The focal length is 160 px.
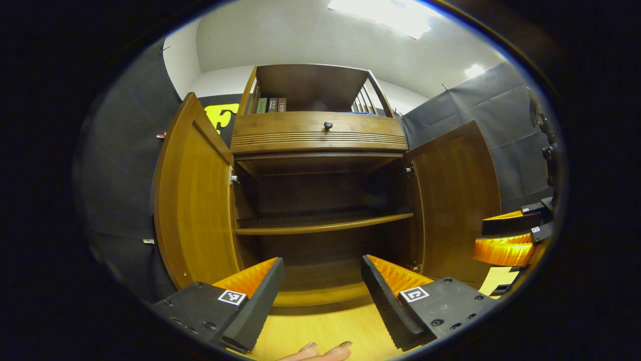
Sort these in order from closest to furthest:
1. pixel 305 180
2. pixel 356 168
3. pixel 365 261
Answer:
pixel 365 261
pixel 356 168
pixel 305 180

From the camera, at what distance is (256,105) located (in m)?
0.662

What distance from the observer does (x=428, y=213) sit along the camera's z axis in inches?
14.94

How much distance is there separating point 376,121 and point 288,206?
1.847ft

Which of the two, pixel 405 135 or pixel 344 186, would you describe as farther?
pixel 405 135

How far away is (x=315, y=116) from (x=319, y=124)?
4.1 centimetres

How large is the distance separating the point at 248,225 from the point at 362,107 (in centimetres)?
89.4

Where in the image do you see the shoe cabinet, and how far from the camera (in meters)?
(320, 145), 0.434 meters

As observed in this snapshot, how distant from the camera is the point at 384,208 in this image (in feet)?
2.123

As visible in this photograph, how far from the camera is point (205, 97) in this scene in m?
0.848

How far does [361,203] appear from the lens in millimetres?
794

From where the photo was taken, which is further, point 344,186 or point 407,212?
point 344,186

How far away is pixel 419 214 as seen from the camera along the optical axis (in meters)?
0.416

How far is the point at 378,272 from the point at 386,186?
22.45 inches

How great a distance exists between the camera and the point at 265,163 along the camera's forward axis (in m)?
0.485

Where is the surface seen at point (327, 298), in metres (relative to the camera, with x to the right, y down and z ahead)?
(0.028, 0.438, 0.403)

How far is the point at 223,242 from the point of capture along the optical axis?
0.271m

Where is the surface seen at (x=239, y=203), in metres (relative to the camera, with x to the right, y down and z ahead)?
(-0.238, 0.073, 0.436)
